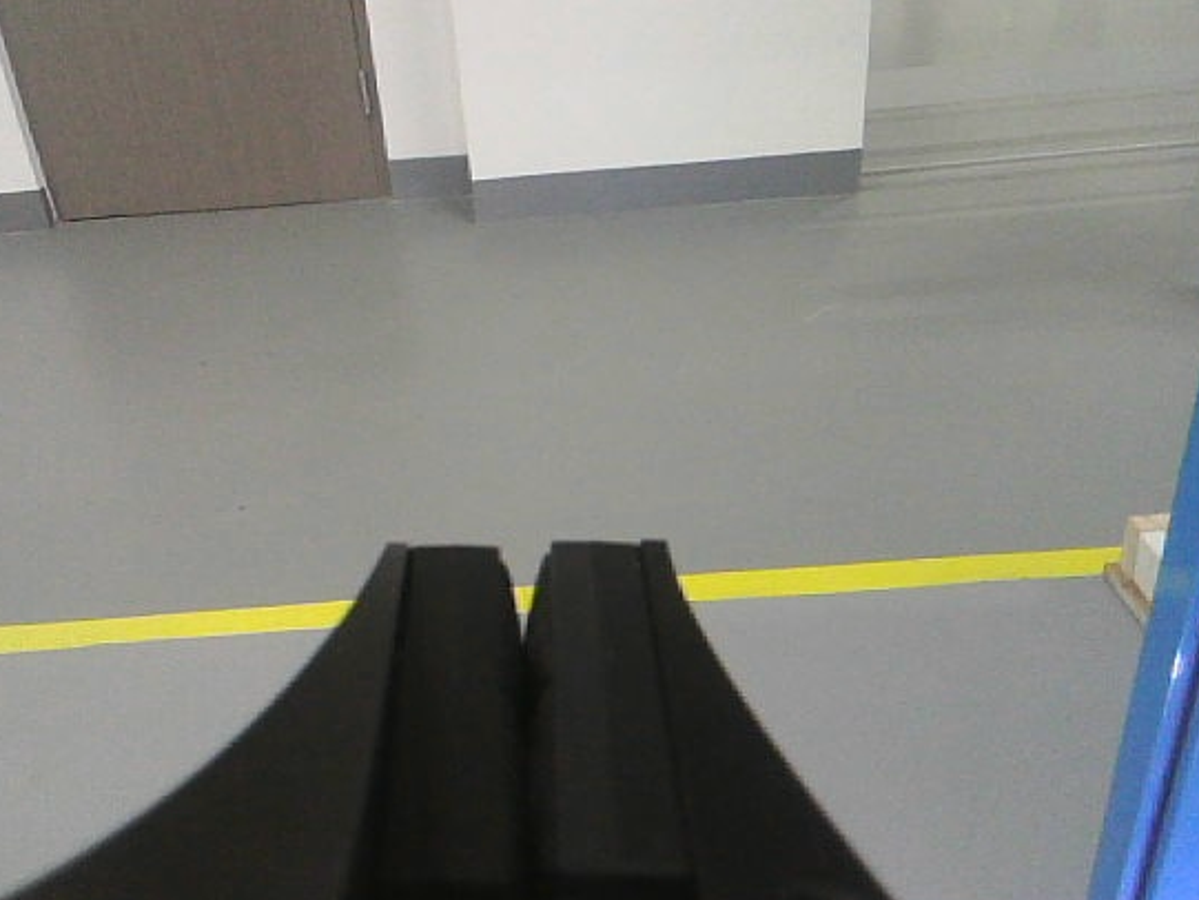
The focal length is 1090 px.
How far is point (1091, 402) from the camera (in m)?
1.73
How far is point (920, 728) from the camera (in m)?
1.18
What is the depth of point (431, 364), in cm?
202.4
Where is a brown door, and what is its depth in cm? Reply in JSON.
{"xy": [178, 32], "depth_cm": 269.9}
